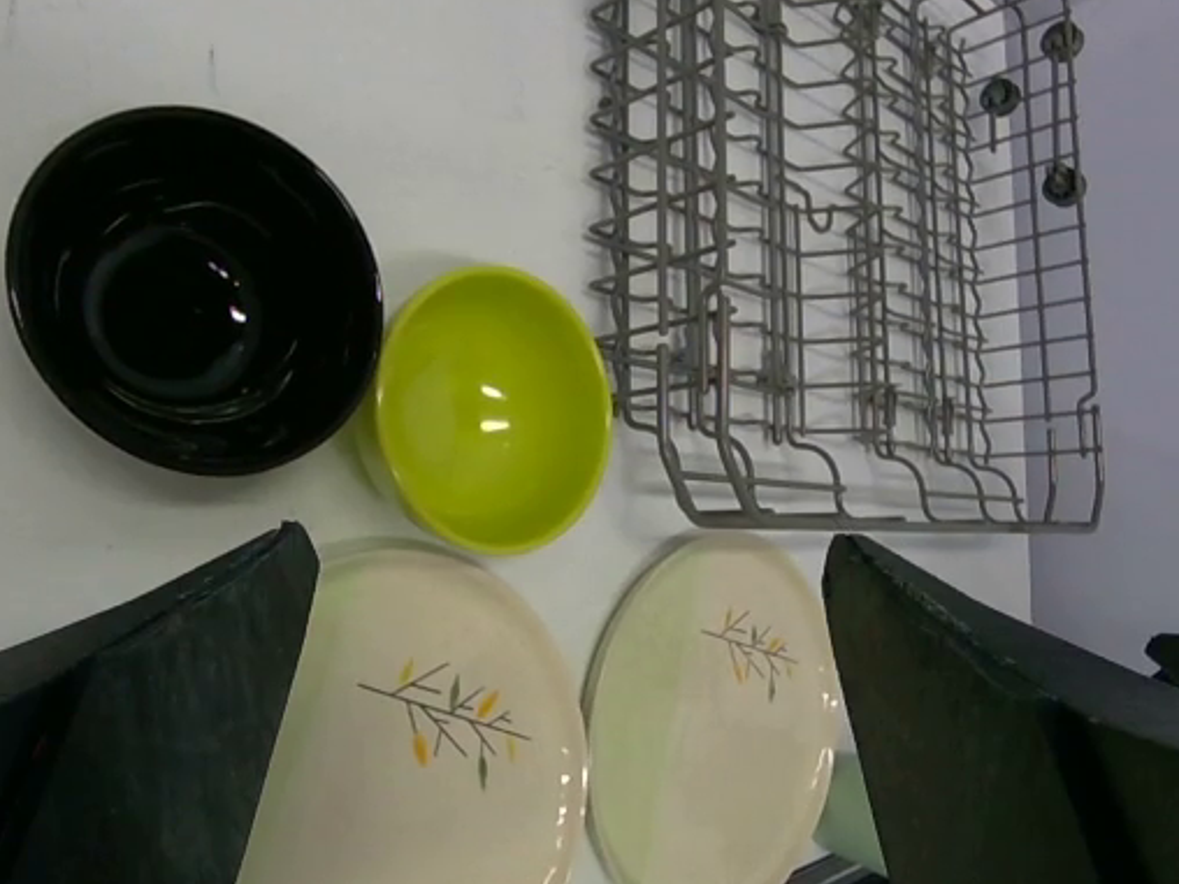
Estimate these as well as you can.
<question>How far is the bowl at pixel [193, 281] from me, looking through this camera? Answer in millimetres.</question>
<answer>I'd estimate 314 millimeters.</answer>
<question>Width across the bowl at pixel [193, 281], please. Answer in millimetres.</question>
<answer>I'd estimate 110 millimeters.</answer>
<question>Find the distance between the plate at pixel [713, 690] and the camera. Answer in millimetres.</question>
<answer>Approximately 502 millimeters.</answer>
